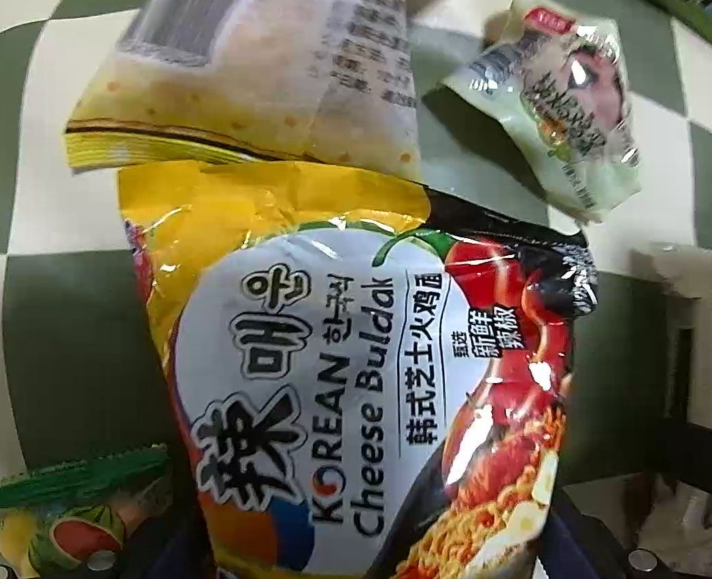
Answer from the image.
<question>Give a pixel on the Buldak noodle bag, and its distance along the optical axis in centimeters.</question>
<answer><367, 434>, 7.0 cm</answer>
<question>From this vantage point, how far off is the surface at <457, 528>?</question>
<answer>7.1 cm</answer>
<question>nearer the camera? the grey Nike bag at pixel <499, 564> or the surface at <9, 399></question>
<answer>no grey Nike bag visible</answer>
